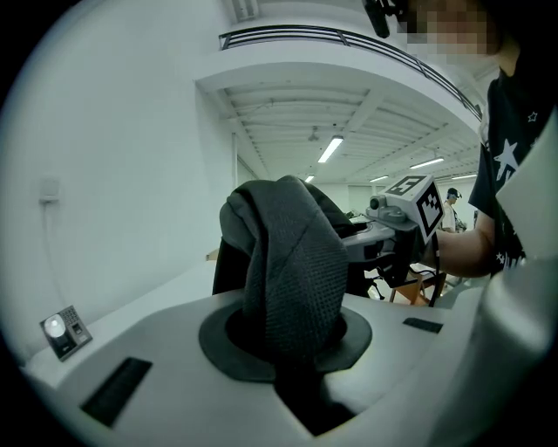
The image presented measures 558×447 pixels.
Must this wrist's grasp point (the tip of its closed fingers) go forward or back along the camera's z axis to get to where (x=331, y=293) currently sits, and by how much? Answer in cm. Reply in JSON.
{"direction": "back", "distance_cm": 4.8}

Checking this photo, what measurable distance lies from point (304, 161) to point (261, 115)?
2.33 metres

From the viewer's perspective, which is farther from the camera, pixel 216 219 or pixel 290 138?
pixel 290 138

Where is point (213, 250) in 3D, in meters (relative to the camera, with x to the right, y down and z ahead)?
(-0.723, 0.303, 1.320)

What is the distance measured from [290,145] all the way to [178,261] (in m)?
3.15

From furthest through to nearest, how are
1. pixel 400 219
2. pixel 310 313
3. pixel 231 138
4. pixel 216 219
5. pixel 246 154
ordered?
pixel 246 154 → pixel 231 138 → pixel 216 219 → pixel 400 219 → pixel 310 313

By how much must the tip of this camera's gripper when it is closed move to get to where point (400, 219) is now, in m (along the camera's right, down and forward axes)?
(0.152, -0.057, 0.028)

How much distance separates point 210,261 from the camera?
94.0cm

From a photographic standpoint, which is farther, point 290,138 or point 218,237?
point 290,138

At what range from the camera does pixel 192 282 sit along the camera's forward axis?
0.60 m

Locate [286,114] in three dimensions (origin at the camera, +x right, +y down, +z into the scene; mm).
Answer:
(107, -1757, 1793)

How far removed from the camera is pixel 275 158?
364.3 centimetres

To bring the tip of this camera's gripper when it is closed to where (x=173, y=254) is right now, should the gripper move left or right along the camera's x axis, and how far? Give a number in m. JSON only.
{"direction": "left", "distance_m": 0.747}

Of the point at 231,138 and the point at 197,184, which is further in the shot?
the point at 231,138

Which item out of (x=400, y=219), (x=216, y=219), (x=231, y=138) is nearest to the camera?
(x=400, y=219)

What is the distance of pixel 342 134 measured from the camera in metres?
2.17

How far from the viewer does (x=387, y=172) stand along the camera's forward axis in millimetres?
4236

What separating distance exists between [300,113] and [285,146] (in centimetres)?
120.2

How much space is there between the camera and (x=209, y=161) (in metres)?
1.27

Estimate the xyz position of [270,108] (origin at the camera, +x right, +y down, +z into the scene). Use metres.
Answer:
(-0.139, -1.742, 1.641)

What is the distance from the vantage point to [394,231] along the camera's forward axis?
0.14 meters

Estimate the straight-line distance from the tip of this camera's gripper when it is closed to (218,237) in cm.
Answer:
154.0

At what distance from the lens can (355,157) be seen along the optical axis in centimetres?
343.1

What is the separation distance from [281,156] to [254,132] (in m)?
1.36

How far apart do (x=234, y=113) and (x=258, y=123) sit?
0.56m

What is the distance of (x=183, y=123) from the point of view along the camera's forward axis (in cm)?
78.1

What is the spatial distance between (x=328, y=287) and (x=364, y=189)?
5.98 m
